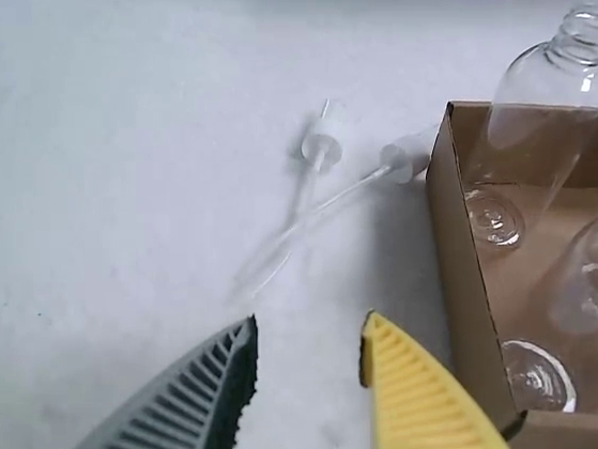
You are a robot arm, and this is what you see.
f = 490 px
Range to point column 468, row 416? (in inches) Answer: 4.2 inches.
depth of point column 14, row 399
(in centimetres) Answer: 17.5 centimetres.
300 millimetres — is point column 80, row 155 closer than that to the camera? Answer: Yes.
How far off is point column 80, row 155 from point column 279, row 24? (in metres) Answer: 0.156 metres.
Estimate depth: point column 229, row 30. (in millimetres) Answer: 310 millimetres.
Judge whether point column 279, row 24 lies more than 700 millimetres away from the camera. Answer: No.
